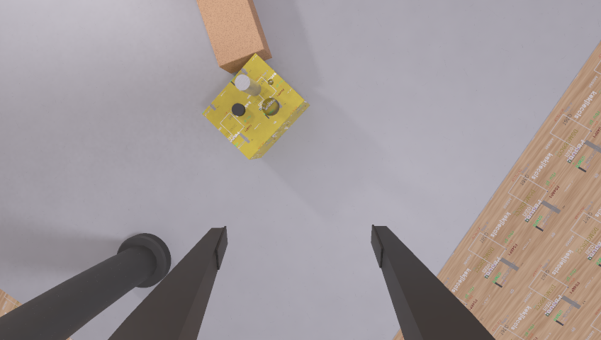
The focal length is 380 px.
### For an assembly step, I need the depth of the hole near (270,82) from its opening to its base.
1 cm

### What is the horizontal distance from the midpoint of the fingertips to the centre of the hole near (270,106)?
13 cm

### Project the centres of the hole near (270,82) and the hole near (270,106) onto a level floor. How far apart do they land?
3 cm

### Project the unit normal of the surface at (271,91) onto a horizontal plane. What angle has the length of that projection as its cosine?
90°

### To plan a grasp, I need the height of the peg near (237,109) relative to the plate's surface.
1 cm

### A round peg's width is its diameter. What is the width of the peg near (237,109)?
2 cm

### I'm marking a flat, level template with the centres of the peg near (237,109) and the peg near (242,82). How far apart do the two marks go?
4 cm

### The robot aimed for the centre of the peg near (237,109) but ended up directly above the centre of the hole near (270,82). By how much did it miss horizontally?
6 cm

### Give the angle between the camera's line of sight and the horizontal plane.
81°

